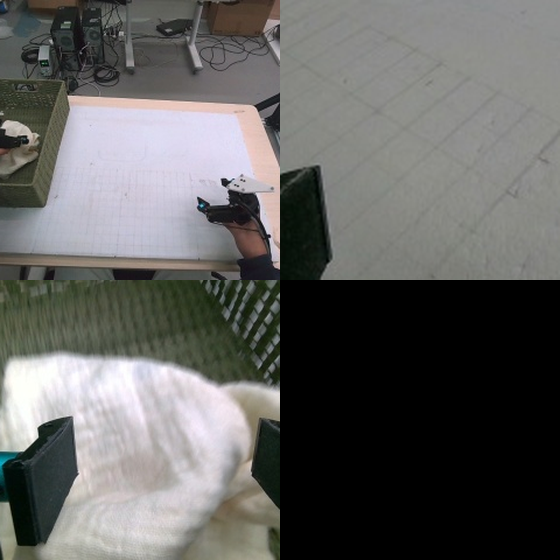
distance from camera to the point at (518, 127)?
0.197 m
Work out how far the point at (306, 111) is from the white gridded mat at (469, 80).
0.083 m
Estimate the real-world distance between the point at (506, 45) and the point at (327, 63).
0.100 m
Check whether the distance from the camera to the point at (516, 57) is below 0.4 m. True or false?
True
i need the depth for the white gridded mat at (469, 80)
0.223 m
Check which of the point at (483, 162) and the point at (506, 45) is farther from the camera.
The point at (506, 45)
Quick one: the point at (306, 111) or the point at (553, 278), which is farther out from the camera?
The point at (306, 111)
